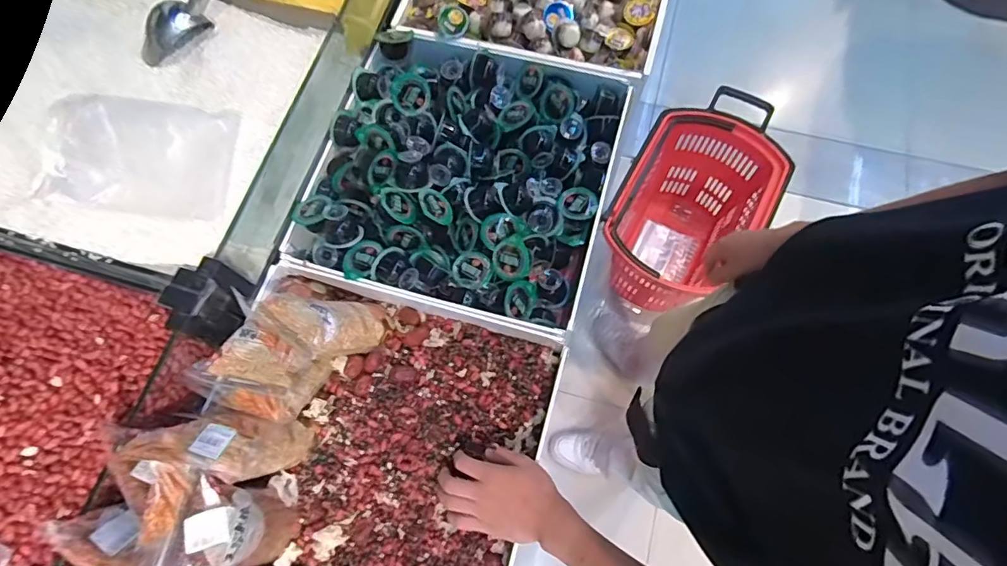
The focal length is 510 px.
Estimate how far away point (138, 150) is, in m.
0.560
